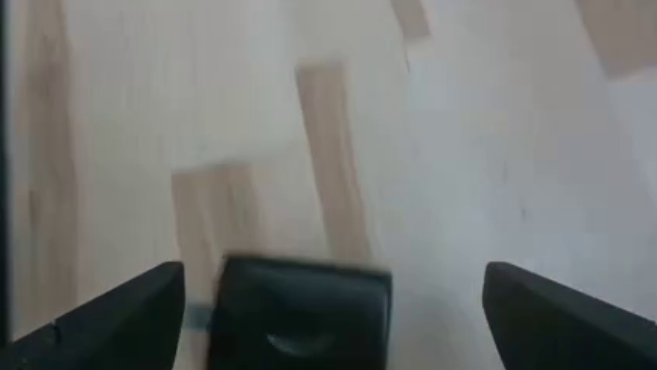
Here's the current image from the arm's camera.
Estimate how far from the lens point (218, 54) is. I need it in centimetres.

Close to 16.3 centimetres.

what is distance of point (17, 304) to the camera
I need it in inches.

Depth: 5.6 inches.

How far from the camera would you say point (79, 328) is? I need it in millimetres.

Maybe 69 millimetres.

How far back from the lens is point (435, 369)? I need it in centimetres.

It's about 13.2 centimetres away.

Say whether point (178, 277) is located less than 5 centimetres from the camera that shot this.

no

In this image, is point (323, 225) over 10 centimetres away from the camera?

yes

